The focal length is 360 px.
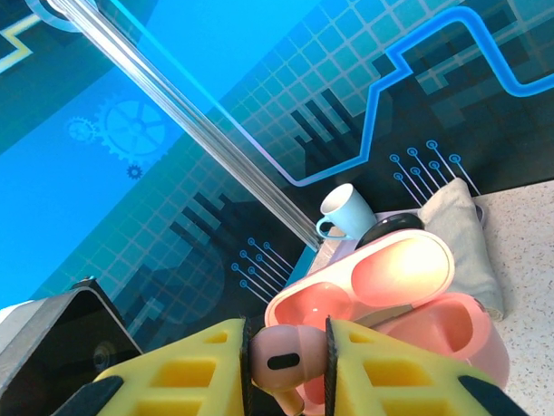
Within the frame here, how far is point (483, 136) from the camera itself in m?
0.52

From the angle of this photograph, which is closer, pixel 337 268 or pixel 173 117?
pixel 337 268

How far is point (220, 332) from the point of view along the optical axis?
8.2 cm

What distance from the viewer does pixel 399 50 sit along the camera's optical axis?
1.593 feet

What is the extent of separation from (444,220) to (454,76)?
0.22 metres

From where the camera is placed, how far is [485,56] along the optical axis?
0.44 meters

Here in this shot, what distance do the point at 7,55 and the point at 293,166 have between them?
56.8 cm

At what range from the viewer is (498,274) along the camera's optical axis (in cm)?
46.6

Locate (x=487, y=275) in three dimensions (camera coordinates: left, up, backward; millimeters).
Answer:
(-270, -86, -448)

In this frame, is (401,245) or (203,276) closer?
(401,245)

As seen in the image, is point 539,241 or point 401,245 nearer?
point 401,245

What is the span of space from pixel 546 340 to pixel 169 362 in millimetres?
448

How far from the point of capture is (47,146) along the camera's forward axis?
2.118 ft

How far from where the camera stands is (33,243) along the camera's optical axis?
60.5 centimetres

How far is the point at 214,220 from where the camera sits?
803 millimetres

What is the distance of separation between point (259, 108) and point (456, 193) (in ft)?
1.29

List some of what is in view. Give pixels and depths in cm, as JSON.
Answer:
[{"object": "smooth pink earbud", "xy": [275, 349], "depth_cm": 8.2}, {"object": "pink charging case", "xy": [399, 269], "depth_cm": 10.4}]

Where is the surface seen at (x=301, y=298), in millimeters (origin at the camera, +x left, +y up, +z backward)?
(-8, -29, -113)
